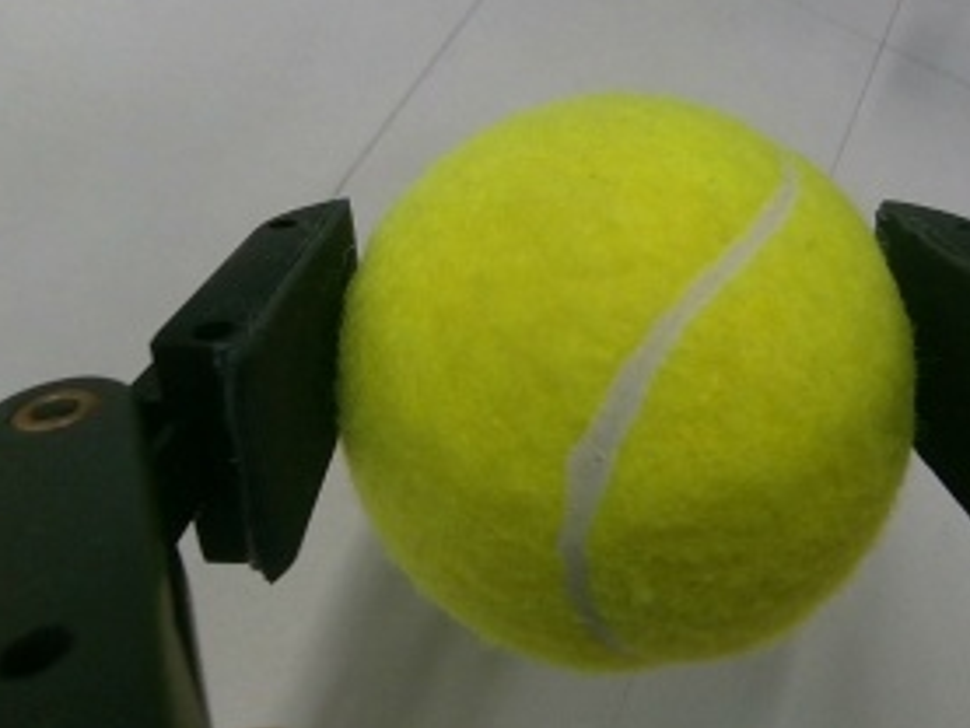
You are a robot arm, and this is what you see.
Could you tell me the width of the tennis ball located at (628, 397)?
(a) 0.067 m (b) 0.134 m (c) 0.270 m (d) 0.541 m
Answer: (a) 0.067 m
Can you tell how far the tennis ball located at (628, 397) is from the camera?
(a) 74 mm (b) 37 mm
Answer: (a) 74 mm
